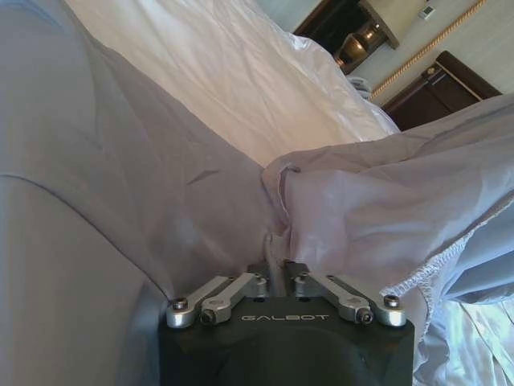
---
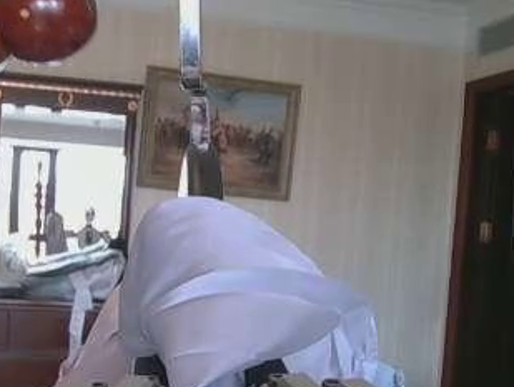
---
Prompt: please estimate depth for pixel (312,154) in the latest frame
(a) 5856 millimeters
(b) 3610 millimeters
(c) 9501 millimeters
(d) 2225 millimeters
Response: (b)

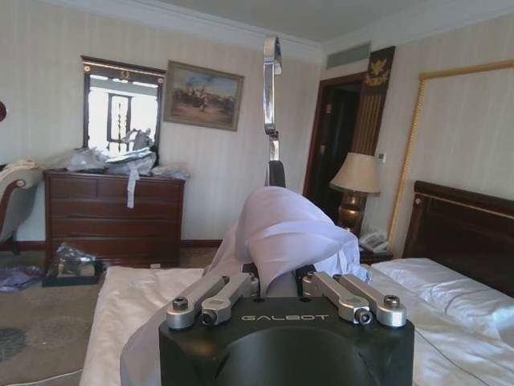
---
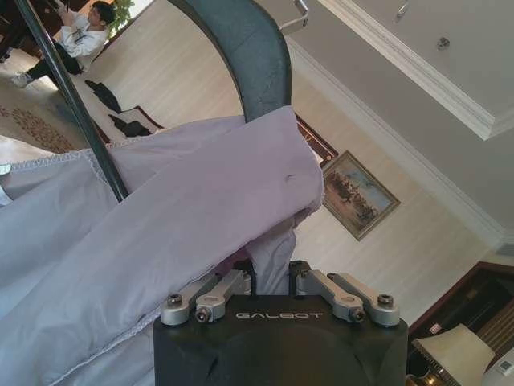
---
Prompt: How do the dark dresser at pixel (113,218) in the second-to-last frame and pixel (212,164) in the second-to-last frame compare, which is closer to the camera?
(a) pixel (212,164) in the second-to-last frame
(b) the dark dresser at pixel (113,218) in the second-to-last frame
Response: (b)

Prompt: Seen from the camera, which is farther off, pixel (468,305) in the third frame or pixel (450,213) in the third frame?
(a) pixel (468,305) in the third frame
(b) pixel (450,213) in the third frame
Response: (b)

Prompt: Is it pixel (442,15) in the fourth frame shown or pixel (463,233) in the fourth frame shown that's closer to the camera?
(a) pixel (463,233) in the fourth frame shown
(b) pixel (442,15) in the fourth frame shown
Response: (b)

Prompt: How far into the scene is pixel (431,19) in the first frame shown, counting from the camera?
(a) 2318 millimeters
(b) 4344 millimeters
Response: (a)

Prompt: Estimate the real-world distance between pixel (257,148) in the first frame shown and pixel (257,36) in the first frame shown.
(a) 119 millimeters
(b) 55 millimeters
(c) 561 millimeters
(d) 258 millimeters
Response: (c)

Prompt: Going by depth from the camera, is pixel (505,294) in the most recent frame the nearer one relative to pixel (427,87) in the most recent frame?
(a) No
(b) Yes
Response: (a)

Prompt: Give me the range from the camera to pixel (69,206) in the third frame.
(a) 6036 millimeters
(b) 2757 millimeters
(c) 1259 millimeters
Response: (b)

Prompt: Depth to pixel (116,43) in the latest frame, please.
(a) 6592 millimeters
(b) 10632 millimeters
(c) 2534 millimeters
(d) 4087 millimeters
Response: (d)

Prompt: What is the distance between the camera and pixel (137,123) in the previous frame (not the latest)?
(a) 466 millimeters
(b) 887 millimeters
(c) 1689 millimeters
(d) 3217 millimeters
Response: (d)

